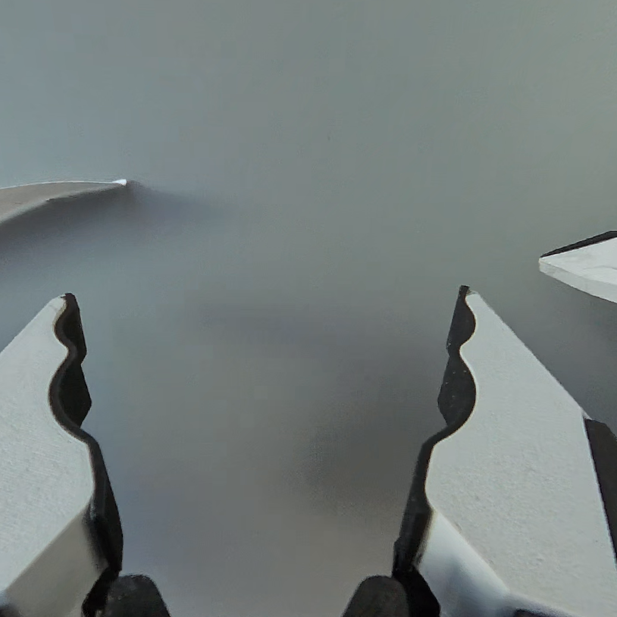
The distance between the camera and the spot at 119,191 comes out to 16.8 centimeters.
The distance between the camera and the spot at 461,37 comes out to 19.6 centimeters.
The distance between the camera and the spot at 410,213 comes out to 18.5 centimeters.
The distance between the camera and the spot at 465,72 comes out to 19.5 centimeters.
